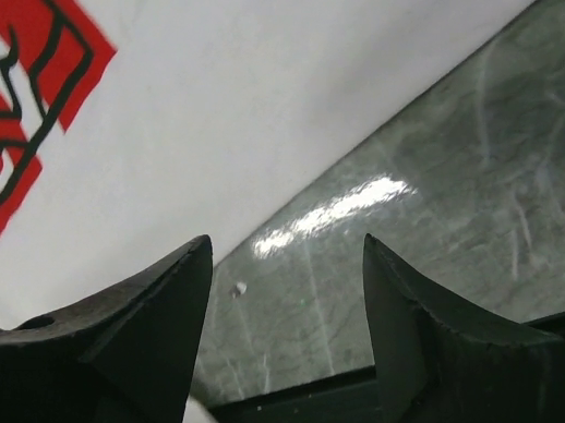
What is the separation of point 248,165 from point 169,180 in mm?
51

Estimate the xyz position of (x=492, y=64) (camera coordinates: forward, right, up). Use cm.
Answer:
(16.1, 8.2, 5.7)

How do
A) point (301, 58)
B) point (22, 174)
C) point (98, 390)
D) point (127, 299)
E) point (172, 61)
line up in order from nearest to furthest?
1. point (98, 390)
2. point (127, 299)
3. point (301, 58)
4. point (172, 61)
5. point (22, 174)

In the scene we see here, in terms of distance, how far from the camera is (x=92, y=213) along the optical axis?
0.276 metres

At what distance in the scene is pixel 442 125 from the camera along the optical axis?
17.7 cm

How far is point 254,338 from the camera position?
0.874 feet

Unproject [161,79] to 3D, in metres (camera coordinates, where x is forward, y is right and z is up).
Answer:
(0.219, -0.061, 0.068)

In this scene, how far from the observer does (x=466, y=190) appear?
18.3 cm

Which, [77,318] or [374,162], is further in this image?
[374,162]

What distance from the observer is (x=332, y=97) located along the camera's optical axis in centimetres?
19.0

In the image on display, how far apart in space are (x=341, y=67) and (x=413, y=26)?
33 mm

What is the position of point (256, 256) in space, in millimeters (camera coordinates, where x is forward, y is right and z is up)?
(241, -14, -25)

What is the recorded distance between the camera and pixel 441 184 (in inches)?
7.35

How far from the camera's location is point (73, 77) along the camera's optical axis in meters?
0.239

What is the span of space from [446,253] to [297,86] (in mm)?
104

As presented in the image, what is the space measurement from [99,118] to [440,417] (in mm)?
234

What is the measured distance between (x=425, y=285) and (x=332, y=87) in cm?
11.4

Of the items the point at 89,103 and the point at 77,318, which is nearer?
the point at 77,318

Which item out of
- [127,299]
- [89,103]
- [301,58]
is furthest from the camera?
[89,103]

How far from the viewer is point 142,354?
0.089m

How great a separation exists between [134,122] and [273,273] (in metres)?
0.112

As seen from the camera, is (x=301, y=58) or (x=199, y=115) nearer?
(x=301, y=58)

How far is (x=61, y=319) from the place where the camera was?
8.3 cm
